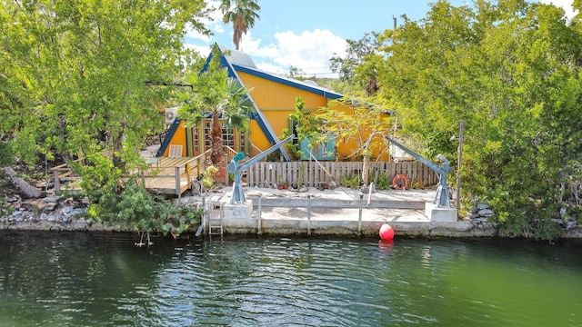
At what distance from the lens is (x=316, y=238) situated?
13.9 metres

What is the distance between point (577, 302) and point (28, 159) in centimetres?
1651

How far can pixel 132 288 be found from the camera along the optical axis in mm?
10578

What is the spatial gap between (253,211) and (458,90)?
8.07 meters

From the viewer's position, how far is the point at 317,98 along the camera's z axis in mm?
20812

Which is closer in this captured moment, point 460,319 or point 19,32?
point 460,319

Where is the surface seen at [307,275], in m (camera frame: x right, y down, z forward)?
(0.43, 2.90, 11.16)

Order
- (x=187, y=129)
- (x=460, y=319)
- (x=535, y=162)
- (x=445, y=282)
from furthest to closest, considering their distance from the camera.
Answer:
(x=187, y=129) > (x=535, y=162) > (x=445, y=282) > (x=460, y=319)

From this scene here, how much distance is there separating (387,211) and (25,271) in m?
11.1

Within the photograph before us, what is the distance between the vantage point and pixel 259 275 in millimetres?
11234

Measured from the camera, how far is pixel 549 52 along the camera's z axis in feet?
44.1

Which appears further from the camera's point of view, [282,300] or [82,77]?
[82,77]

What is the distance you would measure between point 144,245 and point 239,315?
5594 mm

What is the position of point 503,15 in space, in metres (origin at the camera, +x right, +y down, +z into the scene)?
(7.38, -5.14, 15.01)

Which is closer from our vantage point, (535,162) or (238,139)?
(535,162)

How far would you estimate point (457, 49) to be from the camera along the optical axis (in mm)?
15336

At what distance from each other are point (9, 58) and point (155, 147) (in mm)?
13773

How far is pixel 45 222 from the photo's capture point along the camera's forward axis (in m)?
15.0

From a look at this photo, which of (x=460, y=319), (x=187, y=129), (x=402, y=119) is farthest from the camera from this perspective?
(x=187, y=129)

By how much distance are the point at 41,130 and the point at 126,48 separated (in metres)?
4.01

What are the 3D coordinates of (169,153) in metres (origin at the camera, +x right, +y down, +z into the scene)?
(-6.06, -0.48, 21.55)

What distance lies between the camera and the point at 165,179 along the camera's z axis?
16875 mm

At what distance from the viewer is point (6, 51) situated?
45.9 ft
